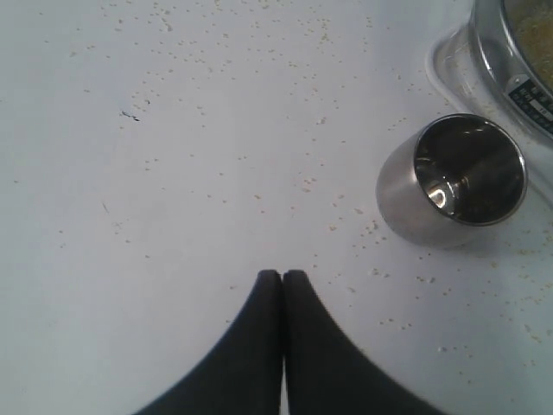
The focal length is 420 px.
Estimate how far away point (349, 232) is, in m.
0.300
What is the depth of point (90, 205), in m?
0.289
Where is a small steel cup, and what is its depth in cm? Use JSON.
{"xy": [454, 181], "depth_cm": 29.7}
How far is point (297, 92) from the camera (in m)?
0.329
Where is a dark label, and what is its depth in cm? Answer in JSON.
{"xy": [529, 98], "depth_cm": 30.0}
